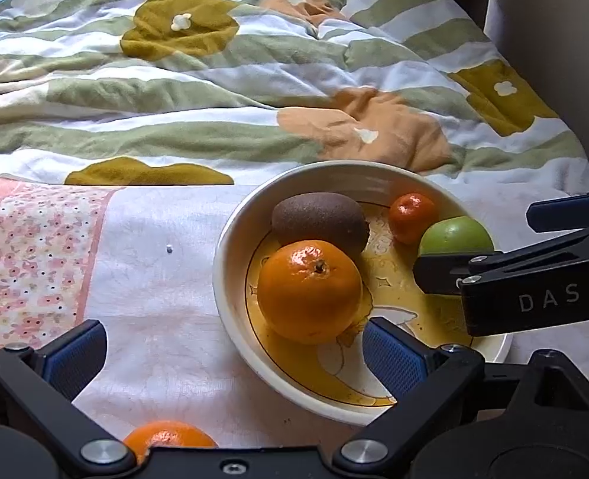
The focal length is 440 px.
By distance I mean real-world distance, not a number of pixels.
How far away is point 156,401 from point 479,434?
21.5 cm

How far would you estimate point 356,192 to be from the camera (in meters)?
0.340

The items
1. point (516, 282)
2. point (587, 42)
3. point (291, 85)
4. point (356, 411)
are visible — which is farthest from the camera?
point (587, 42)

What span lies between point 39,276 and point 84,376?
0.666 feet

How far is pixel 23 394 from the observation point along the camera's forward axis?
0.234 feet

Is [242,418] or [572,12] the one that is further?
[572,12]

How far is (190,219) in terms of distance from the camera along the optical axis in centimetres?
32.8

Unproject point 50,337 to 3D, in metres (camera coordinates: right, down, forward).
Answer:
(-0.158, 0.067, 0.253)

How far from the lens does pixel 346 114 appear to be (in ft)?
2.413

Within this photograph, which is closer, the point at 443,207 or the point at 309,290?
the point at 309,290

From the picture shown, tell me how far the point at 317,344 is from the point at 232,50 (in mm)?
663

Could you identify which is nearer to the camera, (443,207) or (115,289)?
(115,289)

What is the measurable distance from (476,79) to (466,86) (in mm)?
29

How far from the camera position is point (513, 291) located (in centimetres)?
13.0

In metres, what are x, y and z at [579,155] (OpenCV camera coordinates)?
(0.507, -0.139, 0.647)

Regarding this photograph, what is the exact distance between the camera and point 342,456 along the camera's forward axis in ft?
0.209

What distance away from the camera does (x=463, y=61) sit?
89.1cm

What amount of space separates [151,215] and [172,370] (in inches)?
5.13

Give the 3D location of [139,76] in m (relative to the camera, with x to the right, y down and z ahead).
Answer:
(-0.278, -0.301, 0.735)

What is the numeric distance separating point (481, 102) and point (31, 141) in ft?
2.771

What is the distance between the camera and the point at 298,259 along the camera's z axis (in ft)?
0.807

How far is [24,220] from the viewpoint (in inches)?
12.17

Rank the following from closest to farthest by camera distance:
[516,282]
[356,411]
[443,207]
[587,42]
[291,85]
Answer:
[516,282] < [356,411] < [443,207] < [291,85] < [587,42]
